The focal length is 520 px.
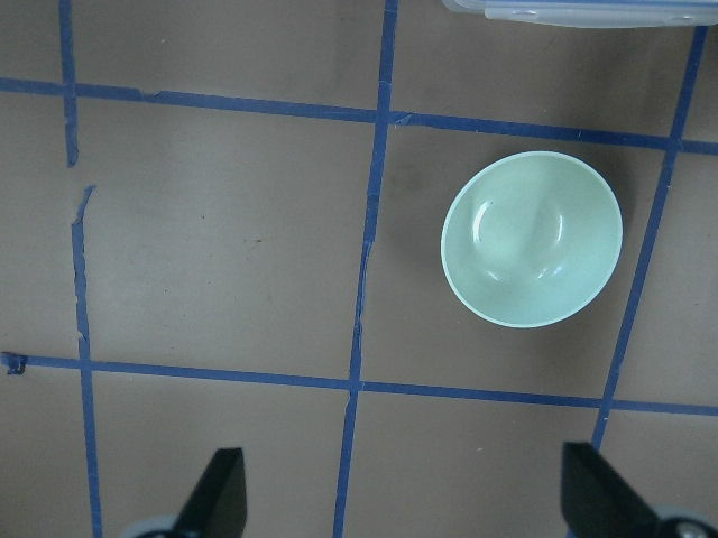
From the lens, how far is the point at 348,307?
18.21 inches

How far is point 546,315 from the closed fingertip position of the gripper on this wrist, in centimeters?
28.9

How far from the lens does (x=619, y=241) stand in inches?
15.34

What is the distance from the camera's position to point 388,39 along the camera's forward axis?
0.40 meters

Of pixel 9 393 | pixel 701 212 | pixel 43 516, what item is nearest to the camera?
pixel 701 212

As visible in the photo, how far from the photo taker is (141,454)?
19.91 inches

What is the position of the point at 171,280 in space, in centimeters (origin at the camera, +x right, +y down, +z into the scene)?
(-16.6, 1.0, 45.5)

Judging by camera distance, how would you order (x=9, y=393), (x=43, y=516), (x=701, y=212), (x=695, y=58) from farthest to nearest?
1. (x=43, y=516)
2. (x=9, y=393)
3. (x=701, y=212)
4. (x=695, y=58)

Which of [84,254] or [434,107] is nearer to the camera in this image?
[434,107]

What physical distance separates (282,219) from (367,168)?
0.08 meters

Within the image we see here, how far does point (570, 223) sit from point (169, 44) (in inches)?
13.60

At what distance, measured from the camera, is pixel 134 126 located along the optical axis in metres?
0.42

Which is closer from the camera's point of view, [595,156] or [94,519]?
[595,156]

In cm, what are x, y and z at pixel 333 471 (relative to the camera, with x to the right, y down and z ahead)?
(-2.7, 19.9, 51.2)

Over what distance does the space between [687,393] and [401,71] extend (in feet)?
1.30

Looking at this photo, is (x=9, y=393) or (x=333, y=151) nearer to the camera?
(x=333, y=151)

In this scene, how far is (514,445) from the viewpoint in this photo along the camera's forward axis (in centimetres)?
50.5

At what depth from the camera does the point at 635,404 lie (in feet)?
1.62

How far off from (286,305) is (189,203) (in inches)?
4.70

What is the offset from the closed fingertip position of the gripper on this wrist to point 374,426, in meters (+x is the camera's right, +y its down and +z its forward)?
(0.000, 0.093, 0.337)

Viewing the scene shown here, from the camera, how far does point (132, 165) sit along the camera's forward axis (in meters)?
0.42

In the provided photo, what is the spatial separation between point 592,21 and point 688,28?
0.12 metres

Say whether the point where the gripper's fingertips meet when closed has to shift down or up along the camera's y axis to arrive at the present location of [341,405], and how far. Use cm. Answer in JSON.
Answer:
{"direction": "down", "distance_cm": 7.1}

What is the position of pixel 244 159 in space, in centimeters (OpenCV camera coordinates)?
(-9.5, -8.9, 42.5)

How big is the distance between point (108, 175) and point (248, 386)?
220mm

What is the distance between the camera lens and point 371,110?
414mm

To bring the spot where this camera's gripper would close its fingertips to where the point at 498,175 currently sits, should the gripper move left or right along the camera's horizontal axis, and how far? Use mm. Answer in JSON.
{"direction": "right", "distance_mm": 97}
